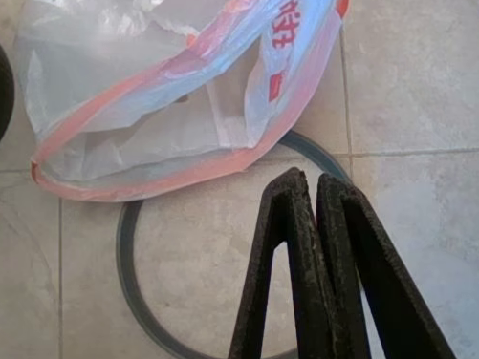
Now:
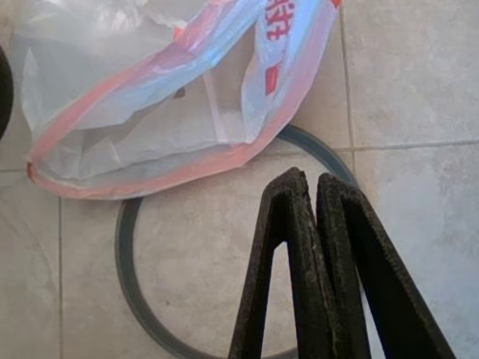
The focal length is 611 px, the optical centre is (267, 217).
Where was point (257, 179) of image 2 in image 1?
[257, 182]
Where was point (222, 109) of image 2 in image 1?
[224, 114]
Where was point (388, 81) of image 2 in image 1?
[386, 89]
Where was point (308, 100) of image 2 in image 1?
[309, 107]
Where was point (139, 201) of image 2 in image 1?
[140, 204]
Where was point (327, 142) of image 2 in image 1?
[326, 148]
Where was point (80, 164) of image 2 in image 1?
[83, 166]
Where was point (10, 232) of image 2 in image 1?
[9, 233]
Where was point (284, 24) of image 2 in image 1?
[290, 32]
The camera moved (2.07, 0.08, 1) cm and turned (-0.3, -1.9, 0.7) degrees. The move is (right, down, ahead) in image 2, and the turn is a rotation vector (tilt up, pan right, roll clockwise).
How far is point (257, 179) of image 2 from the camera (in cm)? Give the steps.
Same point in image 1: (257, 182)
Lens distortion: small
Without the rotation = (257, 182) rotated by (0.3, 1.9, -0.7) degrees = (277, 179)
Disparity in x = 277 - 257 = 20 px
Pixels from centre = 277 - 267 = 10 px
Depth = (focal length * move right - pixels from centre * move ahead) / disparity = (611 * 2.07 - 10 * 1) / 20 = (1264.77 - 10) / 20 = 1254.77 / 20 = 62.7 cm
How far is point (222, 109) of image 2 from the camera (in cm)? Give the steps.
Same point in image 1: (224, 114)
Lens distortion: small
Without the rotation = (224, 114) rotated by (0.3, 1.9, -0.7) degrees = (243, 111)
Disparity in x = 243 - 222 = 21 px
Pixels from centre = 243 - 267 = -24 px
Depth = (focal length * move right - pixels from centre * move ahead) / disparity = (611 * 2.07 - (-24) * 1) / 21 = (1264.77 - (-24)) / 21 = 1288.77 / 21 = 61.4 cm
